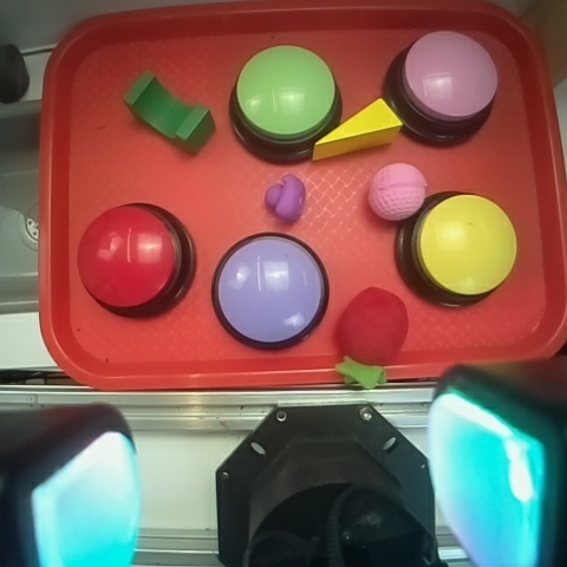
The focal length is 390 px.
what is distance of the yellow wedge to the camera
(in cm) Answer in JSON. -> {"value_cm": 27.6}
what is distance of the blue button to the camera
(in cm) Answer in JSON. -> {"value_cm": 26.5}
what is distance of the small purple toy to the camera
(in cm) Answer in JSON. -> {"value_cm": 27.5}
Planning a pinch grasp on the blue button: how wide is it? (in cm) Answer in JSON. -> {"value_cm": 7.8}
